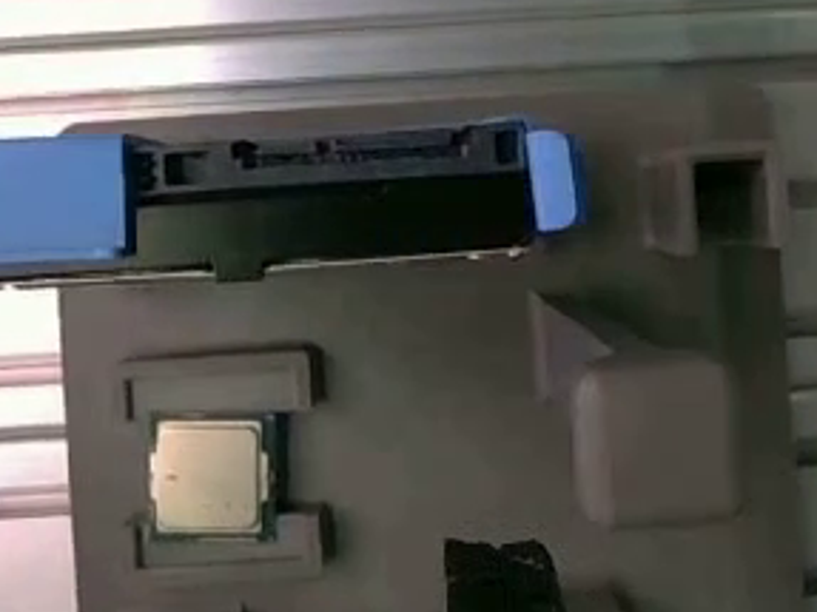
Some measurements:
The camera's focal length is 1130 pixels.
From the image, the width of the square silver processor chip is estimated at 0.034 m.
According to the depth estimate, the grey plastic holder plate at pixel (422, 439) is 0.334 m from the camera.
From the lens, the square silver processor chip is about 0.320 m away.
